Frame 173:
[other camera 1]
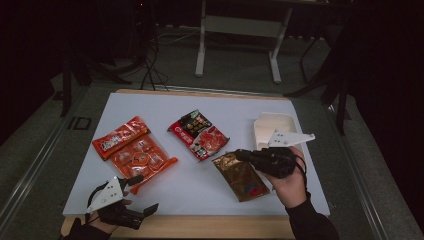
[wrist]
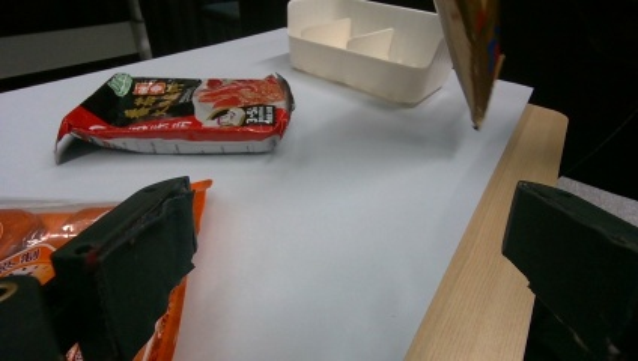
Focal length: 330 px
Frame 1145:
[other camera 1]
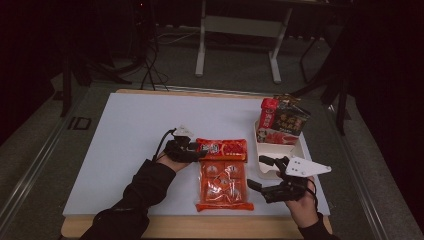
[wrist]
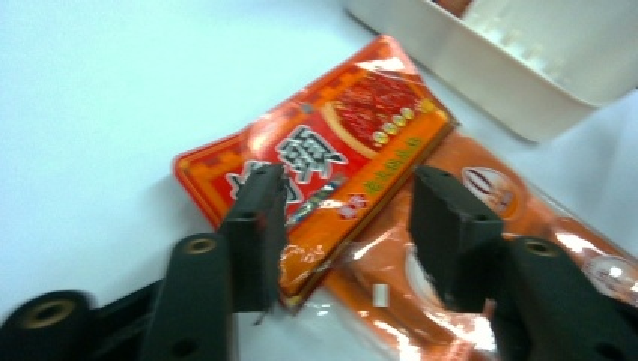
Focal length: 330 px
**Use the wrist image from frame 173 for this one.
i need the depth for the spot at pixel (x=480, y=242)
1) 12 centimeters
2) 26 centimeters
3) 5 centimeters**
2

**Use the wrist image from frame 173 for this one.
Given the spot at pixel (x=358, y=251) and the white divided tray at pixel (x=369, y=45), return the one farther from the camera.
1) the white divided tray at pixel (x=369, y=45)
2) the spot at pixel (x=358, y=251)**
1

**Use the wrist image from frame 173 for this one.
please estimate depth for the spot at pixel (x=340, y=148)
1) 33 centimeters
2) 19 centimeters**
1

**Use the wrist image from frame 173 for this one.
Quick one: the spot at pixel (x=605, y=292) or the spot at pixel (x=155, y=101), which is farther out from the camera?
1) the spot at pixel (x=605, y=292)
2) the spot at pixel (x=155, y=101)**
2

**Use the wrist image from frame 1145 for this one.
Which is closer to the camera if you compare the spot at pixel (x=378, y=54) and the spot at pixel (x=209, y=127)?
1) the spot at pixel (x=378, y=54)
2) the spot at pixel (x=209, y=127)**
2

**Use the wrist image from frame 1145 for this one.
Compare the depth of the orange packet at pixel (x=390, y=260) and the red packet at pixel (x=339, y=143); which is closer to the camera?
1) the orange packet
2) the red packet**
1

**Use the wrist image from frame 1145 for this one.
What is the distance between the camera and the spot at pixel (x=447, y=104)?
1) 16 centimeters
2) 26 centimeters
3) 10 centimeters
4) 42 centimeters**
2

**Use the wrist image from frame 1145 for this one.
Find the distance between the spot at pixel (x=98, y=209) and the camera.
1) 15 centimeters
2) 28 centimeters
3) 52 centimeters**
1

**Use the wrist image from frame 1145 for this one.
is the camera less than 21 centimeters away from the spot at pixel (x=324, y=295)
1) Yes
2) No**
1

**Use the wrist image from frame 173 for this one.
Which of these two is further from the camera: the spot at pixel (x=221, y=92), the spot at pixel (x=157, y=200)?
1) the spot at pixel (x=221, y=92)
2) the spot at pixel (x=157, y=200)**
1

